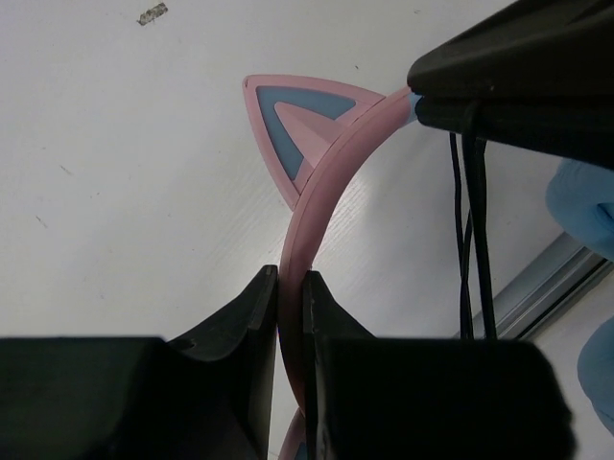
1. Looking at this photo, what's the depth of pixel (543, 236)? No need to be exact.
Roughly 0.29 metres
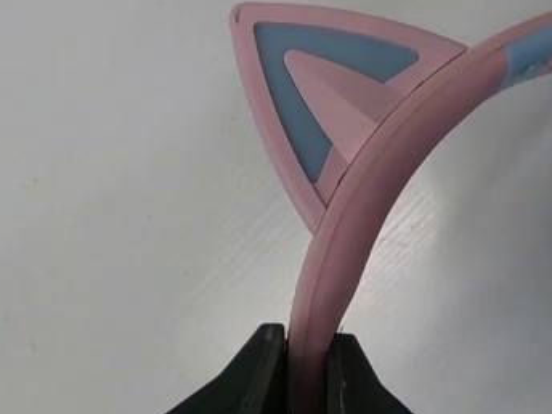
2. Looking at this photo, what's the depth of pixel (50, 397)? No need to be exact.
Roughly 0.41 metres
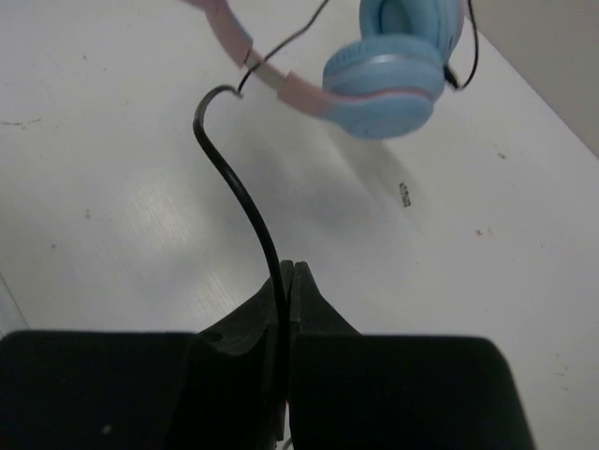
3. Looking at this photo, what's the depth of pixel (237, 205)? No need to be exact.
Roughly 0.38 metres
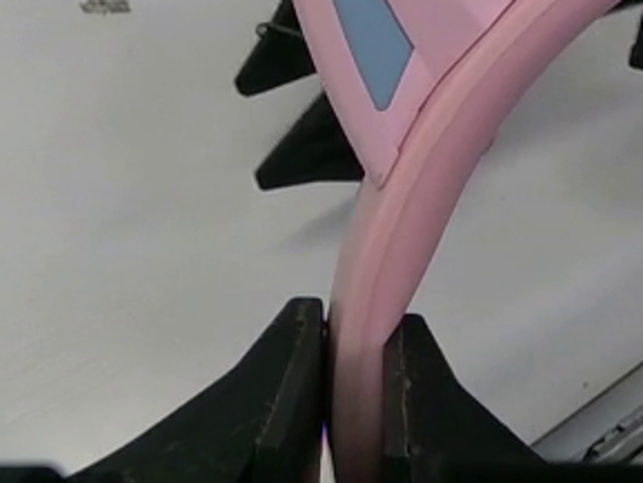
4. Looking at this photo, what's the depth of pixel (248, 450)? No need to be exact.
Roughly 0.09 metres
